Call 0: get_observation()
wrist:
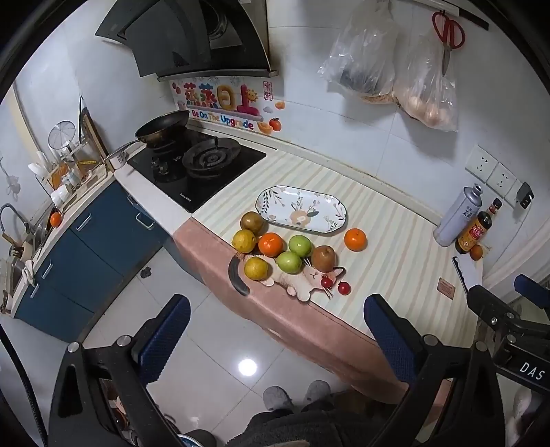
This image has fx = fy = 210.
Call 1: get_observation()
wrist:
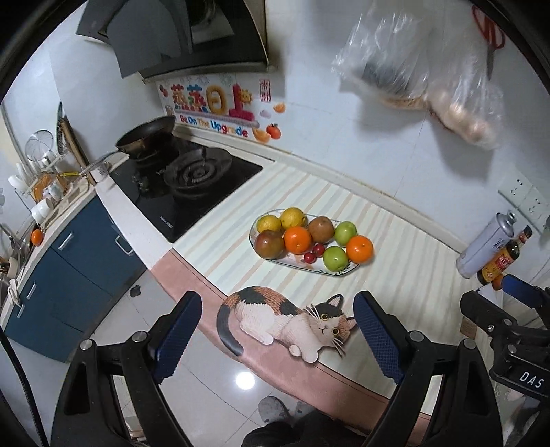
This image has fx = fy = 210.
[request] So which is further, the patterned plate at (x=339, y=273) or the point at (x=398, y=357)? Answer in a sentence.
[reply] Between the point at (x=398, y=357) and the patterned plate at (x=339, y=273), the one that lies farther from the camera is the patterned plate at (x=339, y=273).
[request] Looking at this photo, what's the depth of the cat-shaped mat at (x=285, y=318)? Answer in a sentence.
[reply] From the lens, the cat-shaped mat at (x=285, y=318) is about 42 cm away.
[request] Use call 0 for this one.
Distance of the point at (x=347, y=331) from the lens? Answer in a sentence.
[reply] By my estimate, the point at (x=347, y=331) is 44 cm from the camera.
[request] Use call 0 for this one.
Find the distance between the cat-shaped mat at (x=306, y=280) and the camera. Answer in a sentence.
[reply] The image puts the cat-shaped mat at (x=306, y=280) at a depth of 53 cm.
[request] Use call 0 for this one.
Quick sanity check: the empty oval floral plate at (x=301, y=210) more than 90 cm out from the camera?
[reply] No.
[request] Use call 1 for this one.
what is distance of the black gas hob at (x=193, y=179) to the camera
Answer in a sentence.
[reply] By my estimate, the black gas hob at (x=193, y=179) is 67 cm from the camera.
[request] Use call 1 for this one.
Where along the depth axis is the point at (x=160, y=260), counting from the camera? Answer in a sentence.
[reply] From where the picture was taken, the point at (x=160, y=260) is about 51 cm away.
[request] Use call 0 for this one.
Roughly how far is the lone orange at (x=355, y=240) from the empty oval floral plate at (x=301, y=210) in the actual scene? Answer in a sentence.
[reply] The lone orange at (x=355, y=240) and the empty oval floral plate at (x=301, y=210) are 20 cm apart.
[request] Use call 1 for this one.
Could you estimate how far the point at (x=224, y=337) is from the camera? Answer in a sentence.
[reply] The camera's distance to the point at (x=224, y=337) comes out to 39 cm.
